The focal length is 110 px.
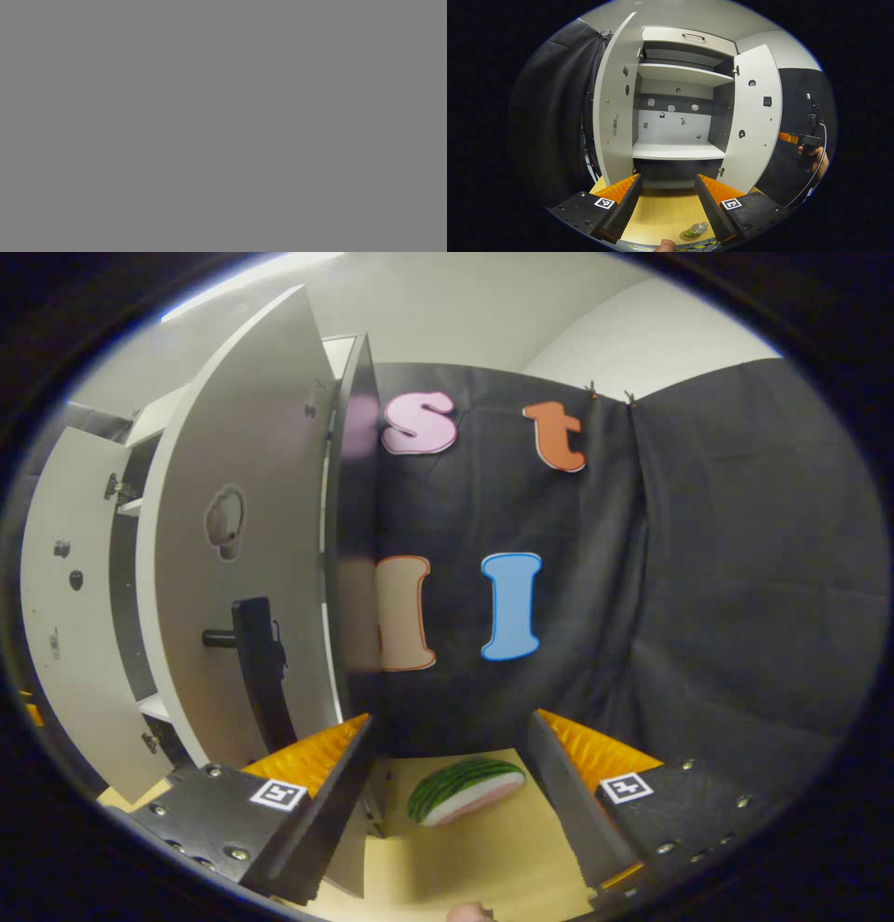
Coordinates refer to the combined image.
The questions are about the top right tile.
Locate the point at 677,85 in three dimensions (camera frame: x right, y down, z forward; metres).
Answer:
(0.051, -0.318, 0.690)

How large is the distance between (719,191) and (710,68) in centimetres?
86.4

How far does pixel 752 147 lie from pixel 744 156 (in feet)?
0.200

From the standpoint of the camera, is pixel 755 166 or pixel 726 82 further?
pixel 726 82

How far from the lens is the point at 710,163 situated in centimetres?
63.7

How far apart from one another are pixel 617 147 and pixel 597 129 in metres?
0.114

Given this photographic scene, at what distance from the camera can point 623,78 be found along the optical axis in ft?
0.882

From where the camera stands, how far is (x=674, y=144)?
0.677 meters

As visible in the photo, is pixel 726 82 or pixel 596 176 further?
pixel 596 176

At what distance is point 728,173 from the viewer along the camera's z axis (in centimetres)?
44.5

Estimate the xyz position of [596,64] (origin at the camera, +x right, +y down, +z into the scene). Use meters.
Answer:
(-0.570, -0.552, 0.594)

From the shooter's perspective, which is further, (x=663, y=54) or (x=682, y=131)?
(x=682, y=131)

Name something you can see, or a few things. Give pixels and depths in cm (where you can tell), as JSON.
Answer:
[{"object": "small clear bottle", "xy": [695, 228]}, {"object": "dark handle", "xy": [693, 35]}, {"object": "grey cabinet", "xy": [677, 150], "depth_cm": 57.1}]

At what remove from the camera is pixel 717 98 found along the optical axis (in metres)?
0.661

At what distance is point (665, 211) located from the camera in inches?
16.70

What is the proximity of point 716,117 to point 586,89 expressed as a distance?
94.2cm

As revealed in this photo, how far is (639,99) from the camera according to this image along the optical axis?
0.649 m

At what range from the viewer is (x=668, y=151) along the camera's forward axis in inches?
21.57
